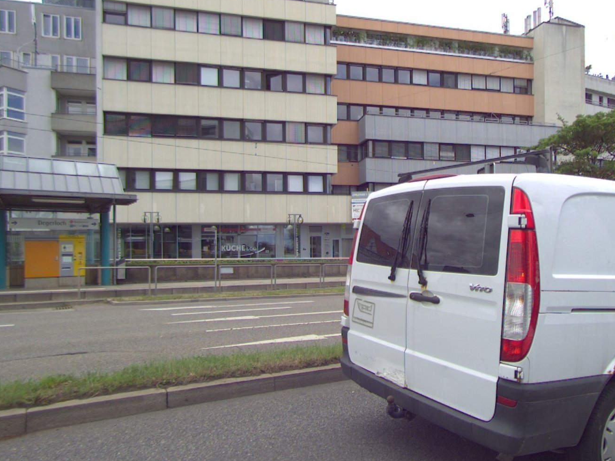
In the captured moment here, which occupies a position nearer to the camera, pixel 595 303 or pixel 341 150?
pixel 595 303

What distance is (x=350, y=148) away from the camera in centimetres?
4468

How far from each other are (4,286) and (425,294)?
19.1m

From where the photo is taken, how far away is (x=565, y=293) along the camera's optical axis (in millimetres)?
2402

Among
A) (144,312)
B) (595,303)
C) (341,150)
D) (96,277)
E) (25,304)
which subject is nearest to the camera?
(595,303)

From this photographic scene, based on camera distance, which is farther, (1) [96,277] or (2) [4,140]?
(2) [4,140]

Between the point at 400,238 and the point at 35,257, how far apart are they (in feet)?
59.9

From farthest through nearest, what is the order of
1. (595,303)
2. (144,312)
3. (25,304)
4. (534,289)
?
(25,304), (144,312), (595,303), (534,289)

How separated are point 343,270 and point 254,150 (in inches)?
1308

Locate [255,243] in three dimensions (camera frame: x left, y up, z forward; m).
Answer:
(4.24, -1.02, 37.91)

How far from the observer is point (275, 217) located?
35.8m

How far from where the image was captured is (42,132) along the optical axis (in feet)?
111

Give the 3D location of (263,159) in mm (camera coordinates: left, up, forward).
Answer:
(3346, 5197, 35737)

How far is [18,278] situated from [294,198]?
814 inches

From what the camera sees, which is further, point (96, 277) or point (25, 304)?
point (96, 277)

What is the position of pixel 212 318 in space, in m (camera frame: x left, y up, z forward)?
(1.92, -1.72, 9.49)

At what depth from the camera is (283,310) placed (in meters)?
10.6

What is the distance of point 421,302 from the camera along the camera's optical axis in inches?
99.5

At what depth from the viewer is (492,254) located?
2254mm

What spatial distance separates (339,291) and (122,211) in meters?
33.3

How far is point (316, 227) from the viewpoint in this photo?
3873 centimetres

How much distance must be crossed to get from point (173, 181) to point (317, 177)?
1097cm

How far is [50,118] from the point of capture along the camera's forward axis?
33.7m
